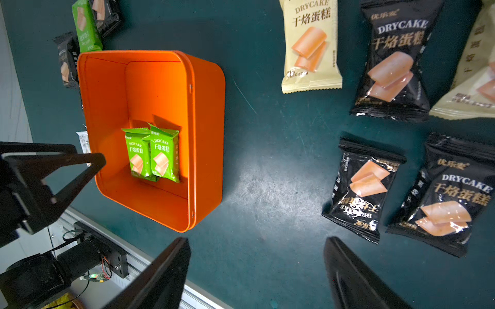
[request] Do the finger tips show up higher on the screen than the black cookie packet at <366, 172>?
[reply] no
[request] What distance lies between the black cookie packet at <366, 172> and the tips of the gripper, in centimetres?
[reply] 12.1 cm
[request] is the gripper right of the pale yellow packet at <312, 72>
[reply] no
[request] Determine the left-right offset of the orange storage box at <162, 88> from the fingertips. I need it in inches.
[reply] left by 5.3 in
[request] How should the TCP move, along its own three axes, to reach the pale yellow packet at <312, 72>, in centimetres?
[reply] right by 5.1 cm, up by 7.7 cm and forward by 11.3 cm
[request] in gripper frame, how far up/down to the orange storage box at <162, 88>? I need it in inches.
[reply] up by 2.1 in
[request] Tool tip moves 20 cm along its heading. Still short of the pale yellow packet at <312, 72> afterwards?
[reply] no
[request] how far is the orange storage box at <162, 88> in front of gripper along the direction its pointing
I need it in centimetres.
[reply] 20.2 cm
